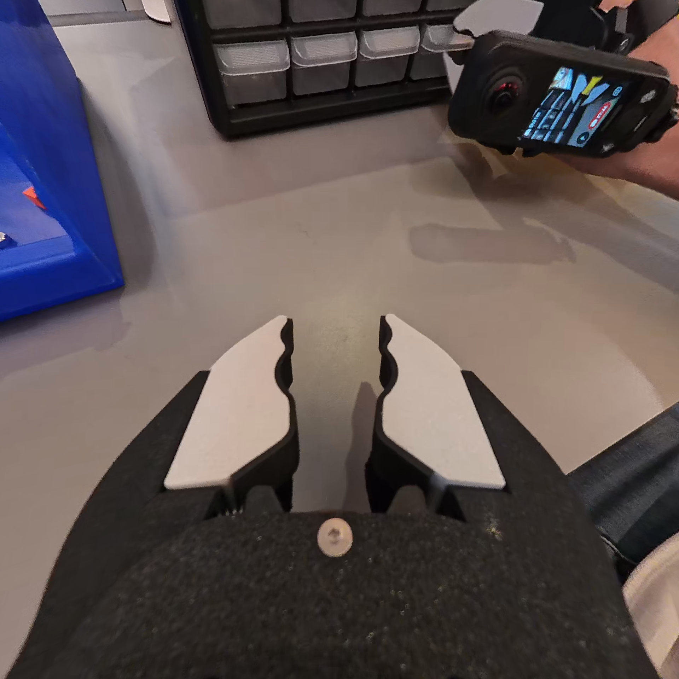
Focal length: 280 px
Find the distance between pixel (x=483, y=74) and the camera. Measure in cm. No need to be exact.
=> 14 cm from the camera.
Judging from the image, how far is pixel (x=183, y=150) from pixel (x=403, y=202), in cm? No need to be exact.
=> Around 19 cm.
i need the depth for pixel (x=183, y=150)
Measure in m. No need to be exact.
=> Looks like 0.24 m.
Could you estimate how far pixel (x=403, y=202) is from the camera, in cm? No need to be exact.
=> It's roughly 24 cm from the lens.
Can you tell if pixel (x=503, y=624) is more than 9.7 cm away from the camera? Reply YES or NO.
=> NO
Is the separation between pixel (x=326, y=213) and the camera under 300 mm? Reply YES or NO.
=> YES
